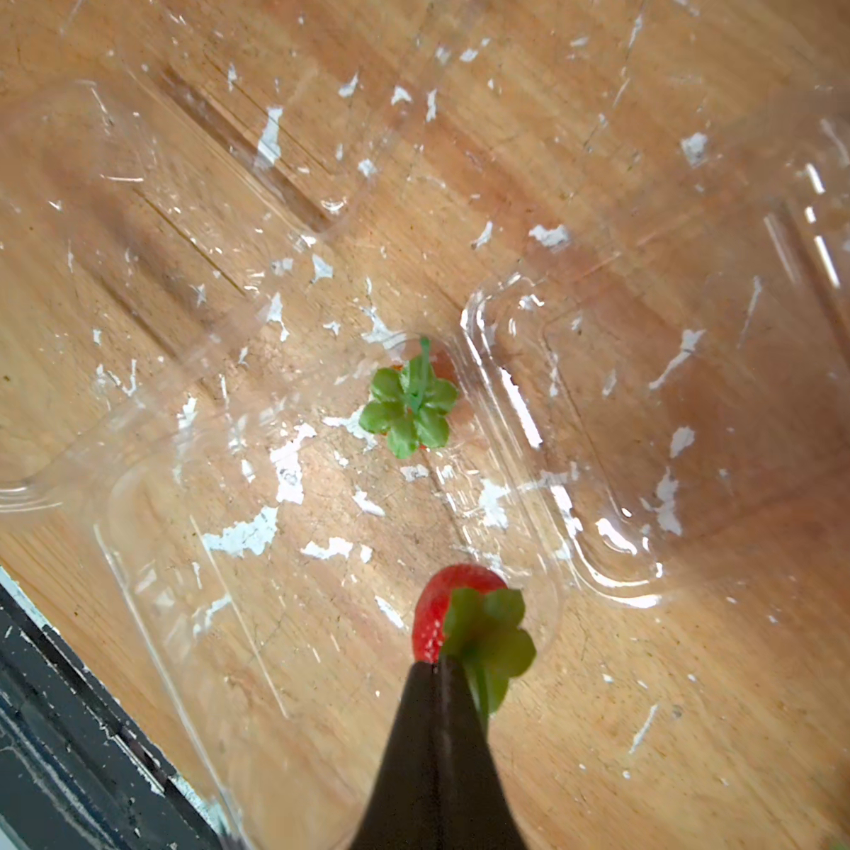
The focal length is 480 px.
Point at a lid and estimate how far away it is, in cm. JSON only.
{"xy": [728, 358], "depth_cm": 14.2}
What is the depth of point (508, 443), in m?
0.161
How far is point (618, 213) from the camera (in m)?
0.143
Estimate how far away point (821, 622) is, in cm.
14.6
